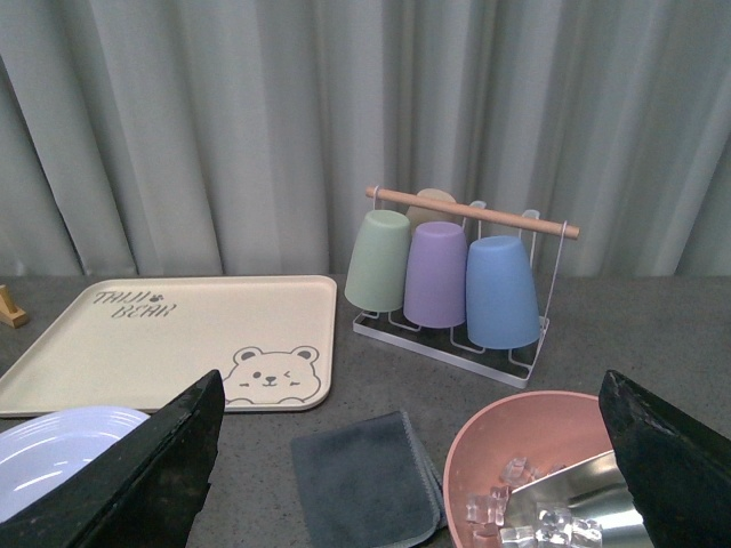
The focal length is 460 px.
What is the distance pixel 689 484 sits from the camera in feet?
0.249

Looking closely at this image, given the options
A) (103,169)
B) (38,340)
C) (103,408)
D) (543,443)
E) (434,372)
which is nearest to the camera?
(543,443)

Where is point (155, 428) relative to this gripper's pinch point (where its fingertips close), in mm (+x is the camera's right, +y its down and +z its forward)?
(-44, 3, -22)

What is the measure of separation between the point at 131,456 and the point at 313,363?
0.495m

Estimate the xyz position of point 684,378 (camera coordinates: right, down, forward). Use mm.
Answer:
(377, 117, 533)

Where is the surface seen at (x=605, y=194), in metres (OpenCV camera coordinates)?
(0.361, -0.128, 0.681)

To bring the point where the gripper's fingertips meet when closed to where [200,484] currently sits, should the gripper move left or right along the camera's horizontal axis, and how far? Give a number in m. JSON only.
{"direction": "left", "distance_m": 0.040}

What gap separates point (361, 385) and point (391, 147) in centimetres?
34.1

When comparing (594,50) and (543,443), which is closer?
(543,443)

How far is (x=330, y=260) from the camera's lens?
0.765 metres

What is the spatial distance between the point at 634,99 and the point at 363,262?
0.436 m

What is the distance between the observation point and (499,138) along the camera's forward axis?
0.676 metres

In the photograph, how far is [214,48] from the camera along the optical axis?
584mm

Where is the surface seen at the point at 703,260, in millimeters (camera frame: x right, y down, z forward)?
(556, -31, 744)

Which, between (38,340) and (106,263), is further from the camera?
(106,263)

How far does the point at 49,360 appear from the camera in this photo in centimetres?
57.1

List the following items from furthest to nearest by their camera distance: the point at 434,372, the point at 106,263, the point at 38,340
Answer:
the point at 106,263 > the point at 38,340 > the point at 434,372

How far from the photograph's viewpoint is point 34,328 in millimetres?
630

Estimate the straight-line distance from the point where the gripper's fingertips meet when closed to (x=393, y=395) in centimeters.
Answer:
42.7

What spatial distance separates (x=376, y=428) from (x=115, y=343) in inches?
14.78

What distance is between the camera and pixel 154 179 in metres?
0.656

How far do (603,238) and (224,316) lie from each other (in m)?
0.597

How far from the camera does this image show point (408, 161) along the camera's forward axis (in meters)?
0.696

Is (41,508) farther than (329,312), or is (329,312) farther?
(329,312)

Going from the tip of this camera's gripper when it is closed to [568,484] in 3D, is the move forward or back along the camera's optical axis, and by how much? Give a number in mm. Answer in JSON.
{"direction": "forward", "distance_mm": 235}

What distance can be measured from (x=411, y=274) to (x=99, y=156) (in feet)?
1.638

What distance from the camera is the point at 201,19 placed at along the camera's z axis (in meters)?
0.570
